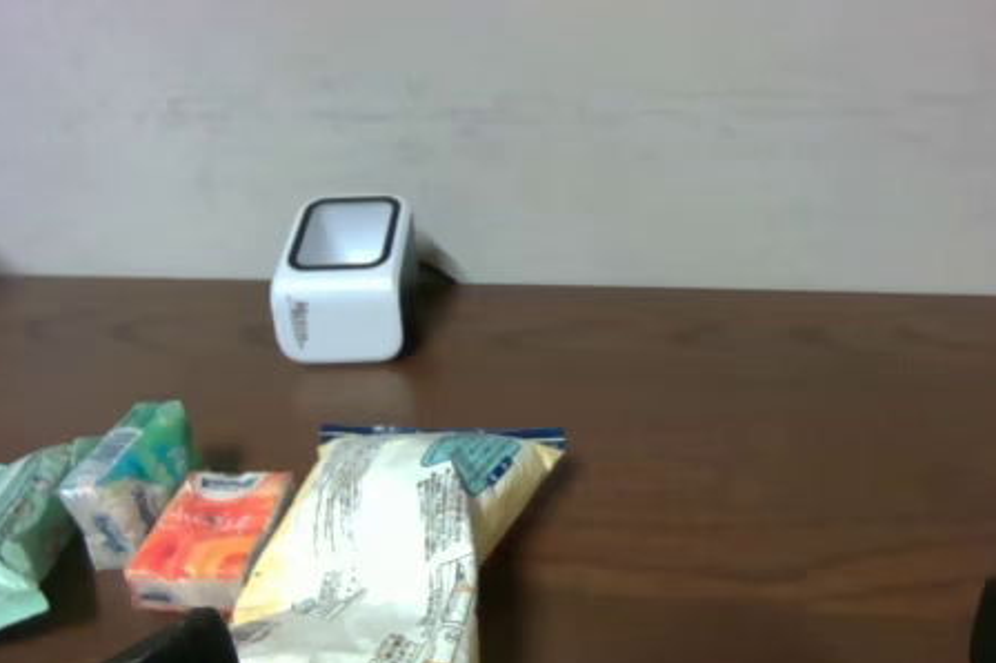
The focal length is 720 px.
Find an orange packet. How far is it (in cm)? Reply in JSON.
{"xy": [185, 568], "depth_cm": 30.2}
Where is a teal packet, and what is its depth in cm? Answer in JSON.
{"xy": [121, 481], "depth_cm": 32.4}
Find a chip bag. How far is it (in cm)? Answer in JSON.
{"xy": [354, 615], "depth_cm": 26.2}
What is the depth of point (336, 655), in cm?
23.0
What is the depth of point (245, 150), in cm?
58.9
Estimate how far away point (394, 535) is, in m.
0.284
